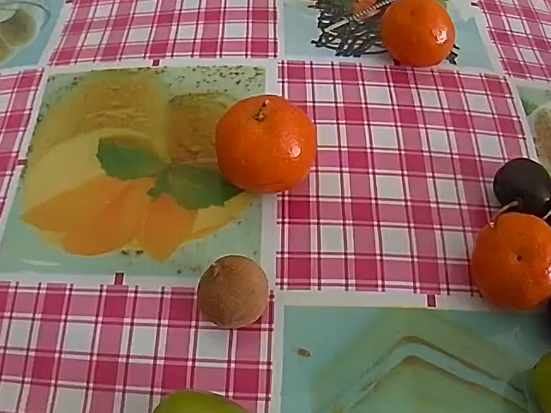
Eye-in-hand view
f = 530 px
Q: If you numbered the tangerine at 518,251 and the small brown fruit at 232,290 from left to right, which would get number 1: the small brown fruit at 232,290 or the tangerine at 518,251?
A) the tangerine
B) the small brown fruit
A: B
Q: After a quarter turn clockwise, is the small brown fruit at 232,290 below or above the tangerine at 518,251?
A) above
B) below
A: A
